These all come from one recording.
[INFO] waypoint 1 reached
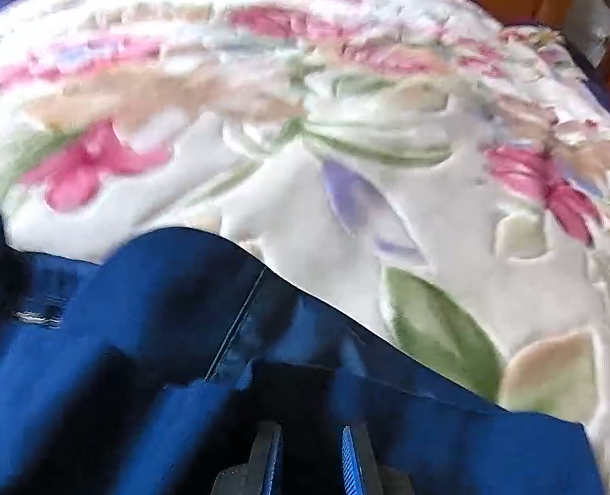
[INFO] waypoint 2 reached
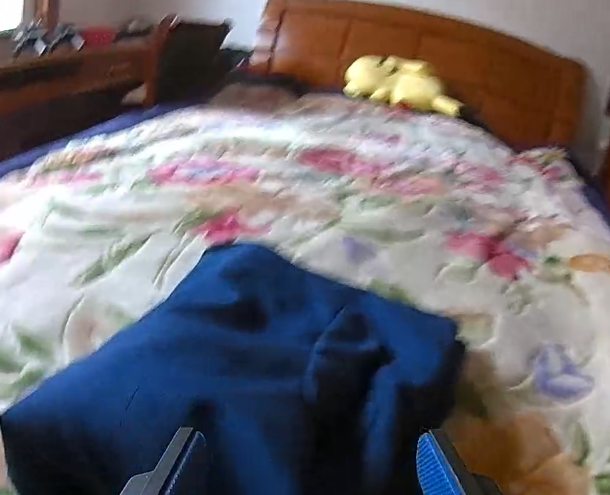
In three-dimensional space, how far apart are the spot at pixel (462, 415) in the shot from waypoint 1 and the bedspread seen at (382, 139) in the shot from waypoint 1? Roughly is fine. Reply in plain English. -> A string stretched from the spot at pixel (462, 415) in the shot from waypoint 1 to the bedspread seen at (382, 139) in the shot from waypoint 1 would measure 21 cm.
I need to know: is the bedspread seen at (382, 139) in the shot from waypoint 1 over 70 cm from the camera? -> nope
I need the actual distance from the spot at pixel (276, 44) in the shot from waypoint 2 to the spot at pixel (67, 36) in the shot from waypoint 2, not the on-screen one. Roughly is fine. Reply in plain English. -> The actual distance between the spot at pixel (276, 44) in the shot from waypoint 2 and the spot at pixel (67, 36) in the shot from waypoint 2 is close to 88 cm.
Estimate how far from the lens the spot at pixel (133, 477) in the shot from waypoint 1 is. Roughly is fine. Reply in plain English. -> The spot at pixel (133, 477) in the shot from waypoint 1 appears at a camera distance of 11 cm.
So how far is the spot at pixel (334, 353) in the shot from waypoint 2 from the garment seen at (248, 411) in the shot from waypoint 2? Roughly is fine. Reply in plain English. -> Measured in 3D, the distance from the spot at pixel (334, 353) in the shot from waypoint 2 to the garment seen at (248, 411) in the shot from waypoint 2 is 8 cm.
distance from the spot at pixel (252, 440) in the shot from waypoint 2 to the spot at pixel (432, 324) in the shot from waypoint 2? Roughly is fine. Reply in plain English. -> The Euclidean distance from the spot at pixel (252, 440) in the shot from waypoint 2 to the spot at pixel (432, 324) in the shot from waypoint 2 measures 19 cm.
